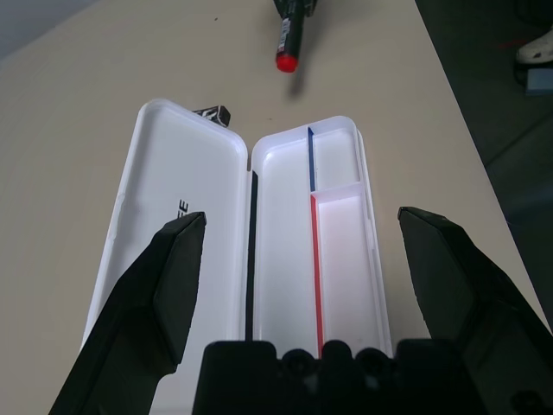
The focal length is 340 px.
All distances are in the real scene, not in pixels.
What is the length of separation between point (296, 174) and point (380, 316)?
118mm

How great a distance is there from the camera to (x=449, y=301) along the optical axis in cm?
8.7

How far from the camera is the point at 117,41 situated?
1.635 ft

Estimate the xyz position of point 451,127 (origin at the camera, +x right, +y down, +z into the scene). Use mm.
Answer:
(119, -56, 231)

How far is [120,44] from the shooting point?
48.9 centimetres

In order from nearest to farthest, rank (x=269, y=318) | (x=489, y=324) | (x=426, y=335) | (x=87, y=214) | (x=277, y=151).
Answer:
(x=489, y=324), (x=426, y=335), (x=269, y=318), (x=277, y=151), (x=87, y=214)

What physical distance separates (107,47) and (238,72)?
27.7 cm

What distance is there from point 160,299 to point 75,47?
0.626 meters

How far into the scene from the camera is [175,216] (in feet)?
0.725

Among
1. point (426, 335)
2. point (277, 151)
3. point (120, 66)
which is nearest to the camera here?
point (426, 335)

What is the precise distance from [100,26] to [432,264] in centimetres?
63.8

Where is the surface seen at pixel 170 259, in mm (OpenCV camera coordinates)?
(-28, 14, 92)

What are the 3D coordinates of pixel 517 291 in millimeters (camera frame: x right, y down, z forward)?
(54, 19, 76)

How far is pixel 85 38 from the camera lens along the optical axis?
1.807ft

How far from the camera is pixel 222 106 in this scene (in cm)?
32.7

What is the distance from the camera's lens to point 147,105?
0.757 feet

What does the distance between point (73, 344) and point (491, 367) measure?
0.306 m

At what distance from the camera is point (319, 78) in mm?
302

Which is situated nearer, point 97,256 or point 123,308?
point 123,308

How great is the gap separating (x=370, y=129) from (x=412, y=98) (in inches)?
1.50

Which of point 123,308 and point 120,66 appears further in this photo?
point 120,66

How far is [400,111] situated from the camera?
9.97 inches
